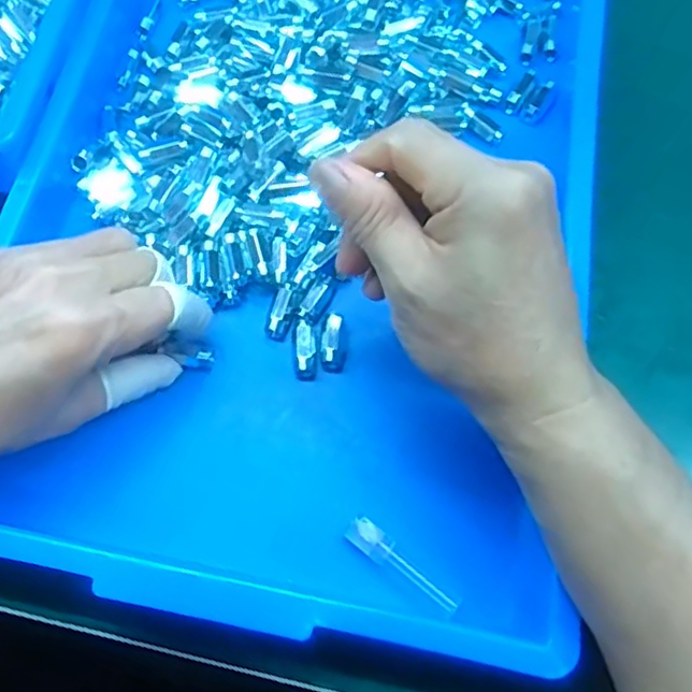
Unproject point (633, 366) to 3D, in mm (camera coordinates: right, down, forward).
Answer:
(145, 10, 368)

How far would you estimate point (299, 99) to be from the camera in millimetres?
396

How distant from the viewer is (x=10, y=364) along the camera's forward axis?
0.264 meters

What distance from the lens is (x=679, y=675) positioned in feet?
0.855

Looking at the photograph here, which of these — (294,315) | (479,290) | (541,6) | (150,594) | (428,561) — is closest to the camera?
(479,290)

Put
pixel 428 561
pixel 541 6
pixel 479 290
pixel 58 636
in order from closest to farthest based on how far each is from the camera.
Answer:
pixel 479 290 → pixel 428 561 → pixel 541 6 → pixel 58 636

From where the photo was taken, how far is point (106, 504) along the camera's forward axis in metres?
0.323

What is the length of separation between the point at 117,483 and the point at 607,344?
0.254 m

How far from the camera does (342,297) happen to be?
1.200 feet

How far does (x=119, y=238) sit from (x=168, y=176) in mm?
74

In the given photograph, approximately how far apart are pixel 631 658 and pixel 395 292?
0.159 meters

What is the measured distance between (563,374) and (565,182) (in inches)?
5.68

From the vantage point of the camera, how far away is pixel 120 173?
386mm

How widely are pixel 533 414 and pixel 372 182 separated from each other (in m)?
0.104

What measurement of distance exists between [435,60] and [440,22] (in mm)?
31

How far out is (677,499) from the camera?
0.856ft

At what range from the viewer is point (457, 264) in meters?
0.251

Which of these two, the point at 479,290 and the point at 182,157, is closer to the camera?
the point at 479,290

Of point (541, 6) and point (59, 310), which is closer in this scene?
point (59, 310)

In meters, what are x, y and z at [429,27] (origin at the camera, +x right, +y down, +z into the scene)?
(0.049, -0.191, 0.420)

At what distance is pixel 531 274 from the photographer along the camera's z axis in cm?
25.0

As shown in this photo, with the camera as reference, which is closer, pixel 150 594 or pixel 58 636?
pixel 150 594

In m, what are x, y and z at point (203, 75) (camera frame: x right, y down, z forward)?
(-0.083, -0.157, 0.399)
